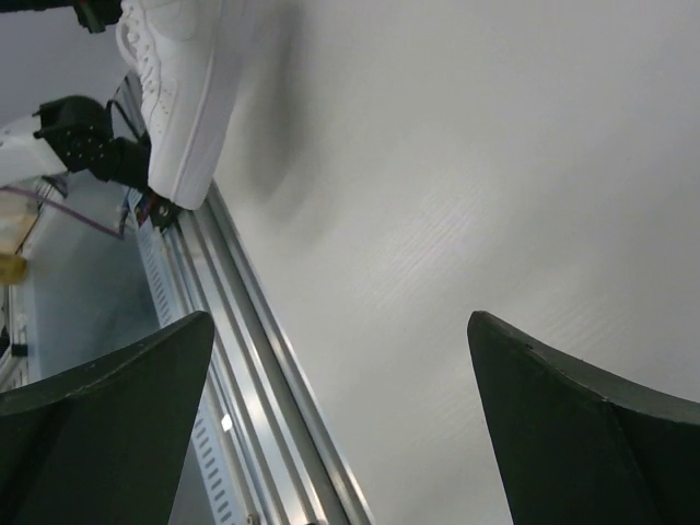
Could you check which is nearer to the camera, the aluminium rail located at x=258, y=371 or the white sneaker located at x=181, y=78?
the white sneaker
